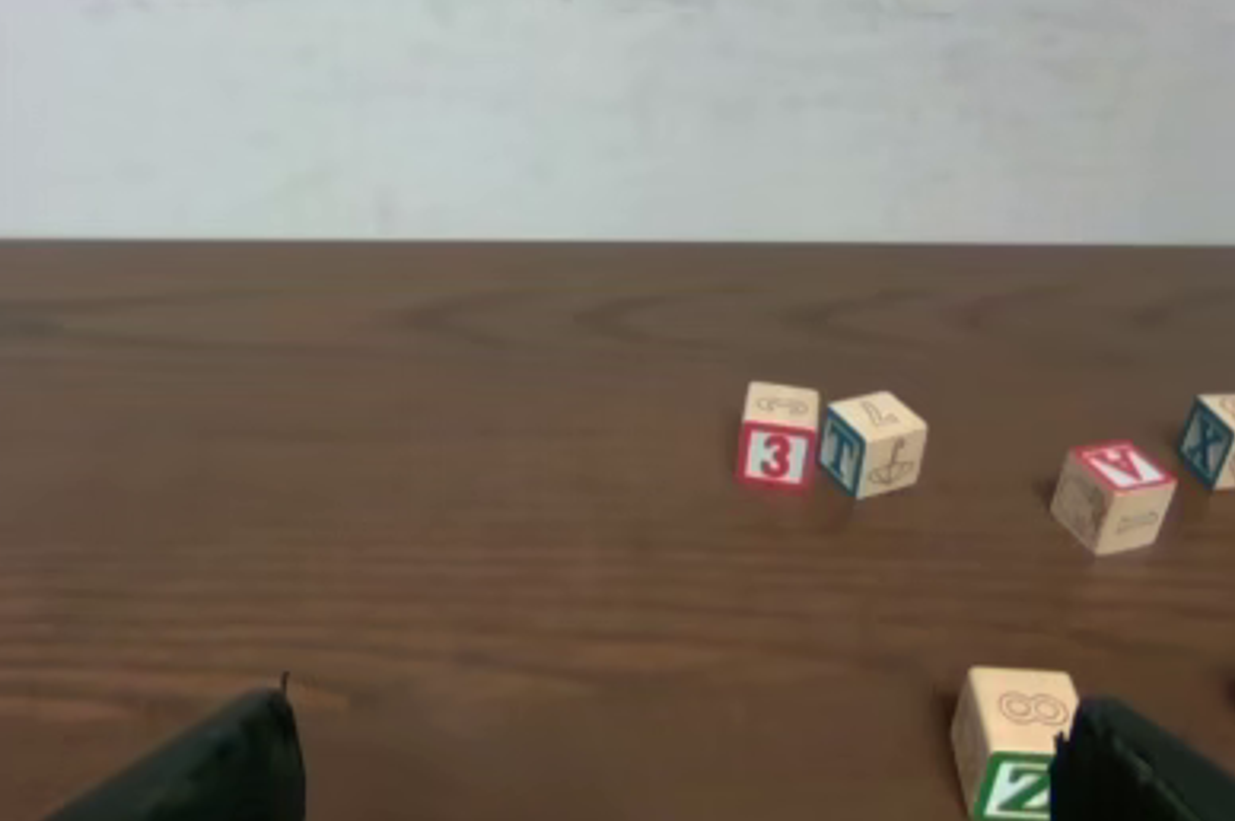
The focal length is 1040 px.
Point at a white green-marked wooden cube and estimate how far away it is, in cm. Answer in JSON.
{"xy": [1016, 704], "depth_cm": 28.4}
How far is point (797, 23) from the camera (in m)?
0.560
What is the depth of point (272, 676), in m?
0.314
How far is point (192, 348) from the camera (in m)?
0.474
